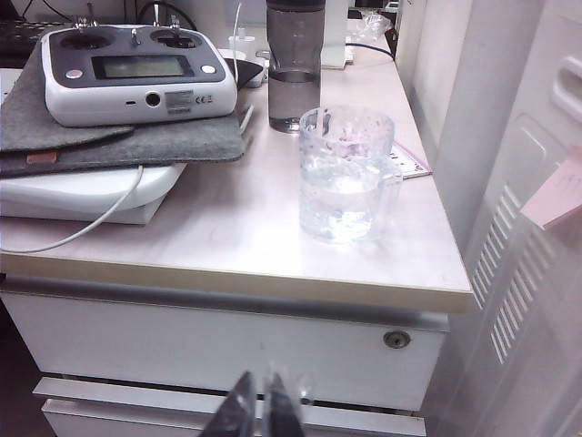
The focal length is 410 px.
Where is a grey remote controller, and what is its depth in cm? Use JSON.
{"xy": [136, 74], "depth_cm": 38.3}
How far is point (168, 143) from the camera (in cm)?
35.6
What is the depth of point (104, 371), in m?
0.459
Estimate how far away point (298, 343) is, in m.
0.401
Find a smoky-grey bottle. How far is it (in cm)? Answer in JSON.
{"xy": [294, 65], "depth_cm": 51.6}
